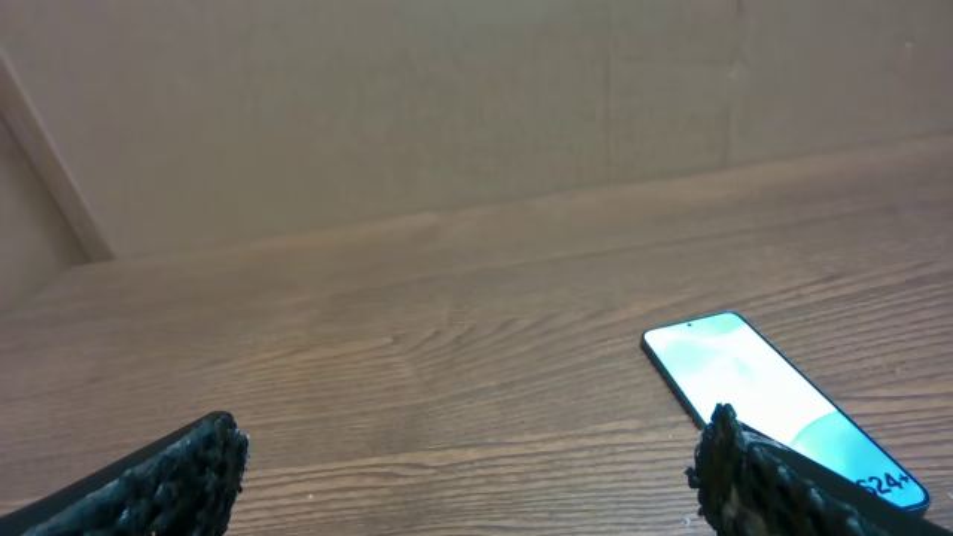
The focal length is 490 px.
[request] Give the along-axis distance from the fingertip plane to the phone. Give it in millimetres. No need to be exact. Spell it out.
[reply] One hundred eighty-seven millimetres
